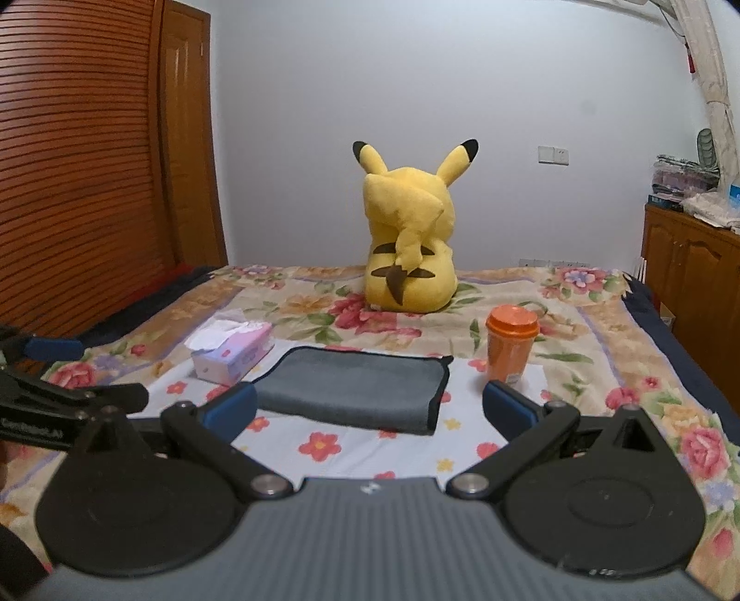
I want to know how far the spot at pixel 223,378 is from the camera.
22.3 in

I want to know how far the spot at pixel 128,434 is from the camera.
2.5 in

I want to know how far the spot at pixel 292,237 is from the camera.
80.3 in

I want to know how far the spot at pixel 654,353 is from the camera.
22.9 in

